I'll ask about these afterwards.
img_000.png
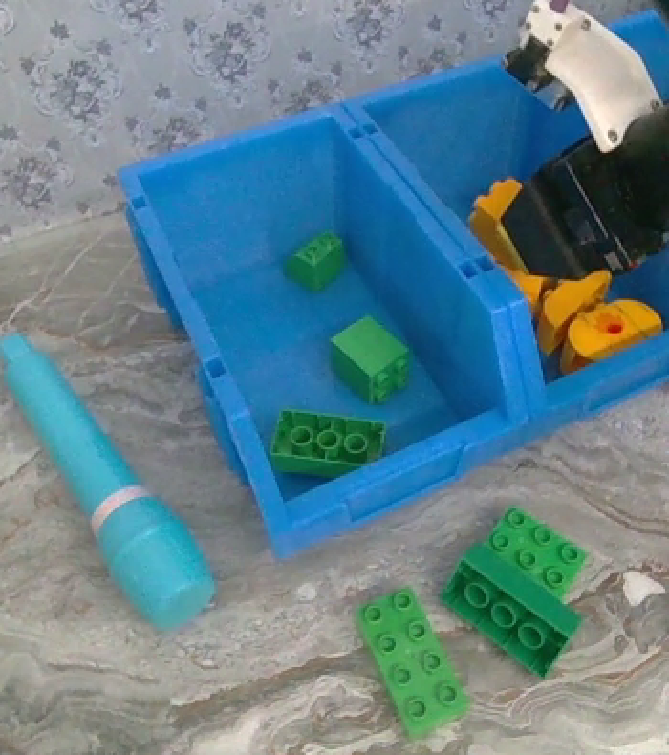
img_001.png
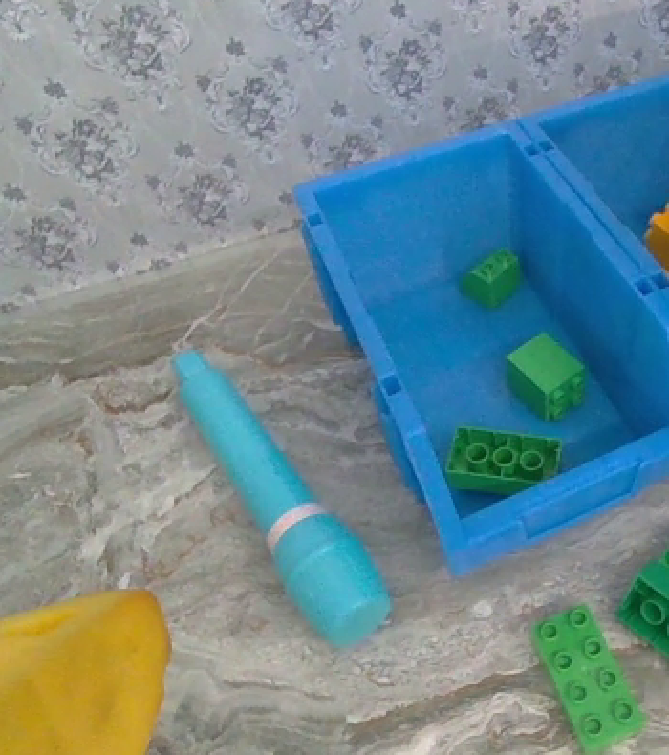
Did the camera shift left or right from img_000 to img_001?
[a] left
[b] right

a

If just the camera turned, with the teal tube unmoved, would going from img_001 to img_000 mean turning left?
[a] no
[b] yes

a

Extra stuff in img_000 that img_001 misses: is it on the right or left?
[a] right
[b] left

a

